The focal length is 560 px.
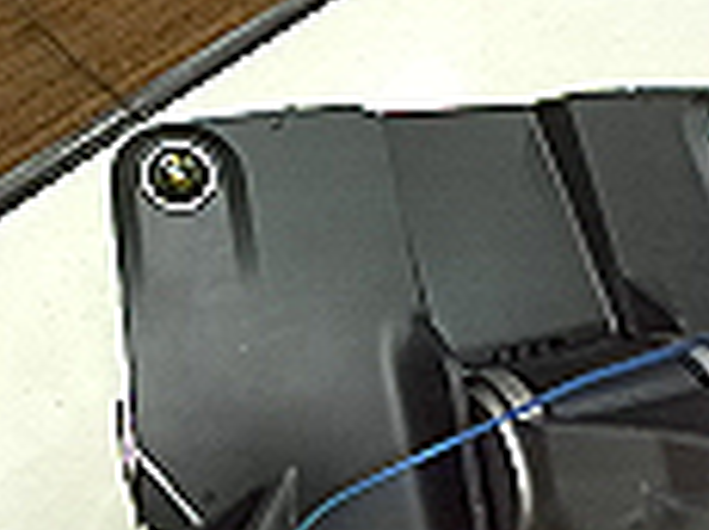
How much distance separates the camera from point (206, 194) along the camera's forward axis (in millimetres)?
428

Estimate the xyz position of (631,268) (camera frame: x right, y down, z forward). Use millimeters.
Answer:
(247, 3, 489)

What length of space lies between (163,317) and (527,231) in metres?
0.32

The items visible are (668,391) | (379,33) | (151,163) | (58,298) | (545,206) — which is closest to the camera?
(668,391)

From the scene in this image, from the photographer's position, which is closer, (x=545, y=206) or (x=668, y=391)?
(x=668, y=391)

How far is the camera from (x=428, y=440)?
397 millimetres

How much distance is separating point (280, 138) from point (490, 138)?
0.683 feet

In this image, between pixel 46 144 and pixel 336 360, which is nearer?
pixel 336 360

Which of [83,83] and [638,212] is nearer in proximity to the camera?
[638,212]

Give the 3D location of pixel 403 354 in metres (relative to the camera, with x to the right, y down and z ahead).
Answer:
(0.037, 0.067, 0.418)

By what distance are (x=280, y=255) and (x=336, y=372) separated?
0.10 m

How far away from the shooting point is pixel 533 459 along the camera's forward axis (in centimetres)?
32.8

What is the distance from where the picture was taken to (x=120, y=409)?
0.45 m

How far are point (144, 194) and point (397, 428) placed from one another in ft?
0.83

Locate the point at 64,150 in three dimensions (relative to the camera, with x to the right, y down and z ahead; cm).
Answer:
(-33.8, -13.4, 66.6)

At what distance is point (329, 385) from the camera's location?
0.41m

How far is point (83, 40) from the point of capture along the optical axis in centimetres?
69.3

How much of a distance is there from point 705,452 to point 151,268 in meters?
0.36

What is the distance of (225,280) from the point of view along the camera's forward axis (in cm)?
42.0

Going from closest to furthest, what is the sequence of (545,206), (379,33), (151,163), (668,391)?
(668,391), (151,163), (545,206), (379,33)

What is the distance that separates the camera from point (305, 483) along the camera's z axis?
38.7 cm

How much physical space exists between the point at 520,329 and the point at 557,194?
149mm

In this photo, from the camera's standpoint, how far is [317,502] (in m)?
0.38
